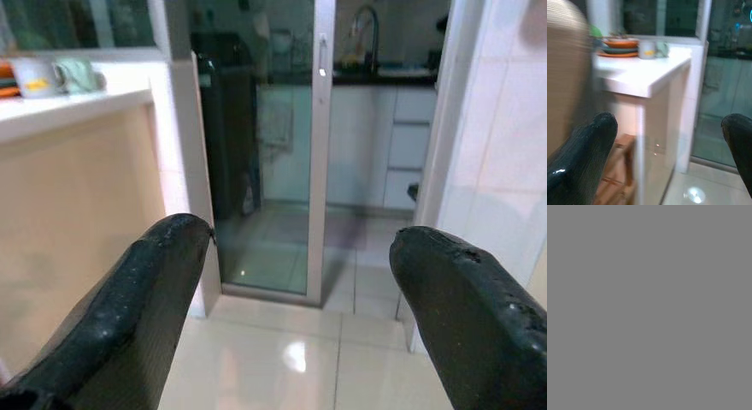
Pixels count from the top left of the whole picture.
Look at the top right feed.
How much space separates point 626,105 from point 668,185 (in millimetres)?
766

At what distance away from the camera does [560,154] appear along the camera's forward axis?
0.06 meters

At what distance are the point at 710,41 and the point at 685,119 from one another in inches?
18.84

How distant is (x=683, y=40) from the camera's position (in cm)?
90.2

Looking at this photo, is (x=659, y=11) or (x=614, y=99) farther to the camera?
(x=659, y=11)

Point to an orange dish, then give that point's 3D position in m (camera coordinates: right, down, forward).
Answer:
(621, 42), at (-0.132, -0.283, 0.825)

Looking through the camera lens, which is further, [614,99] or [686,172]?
[686,172]

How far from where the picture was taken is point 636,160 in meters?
0.57

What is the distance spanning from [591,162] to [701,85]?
3.236ft

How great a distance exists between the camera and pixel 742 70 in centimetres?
98.7

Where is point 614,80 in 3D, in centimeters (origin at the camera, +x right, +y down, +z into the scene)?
(-9.5, -5.9, 47.6)

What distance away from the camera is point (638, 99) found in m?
0.49

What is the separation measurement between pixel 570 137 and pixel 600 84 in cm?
43.4

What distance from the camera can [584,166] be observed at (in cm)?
6.6

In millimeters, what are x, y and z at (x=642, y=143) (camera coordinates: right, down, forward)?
(-21, 130, 554)

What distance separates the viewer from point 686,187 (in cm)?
105.1

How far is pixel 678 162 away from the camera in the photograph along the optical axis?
1.16m

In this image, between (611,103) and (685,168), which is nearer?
(611,103)
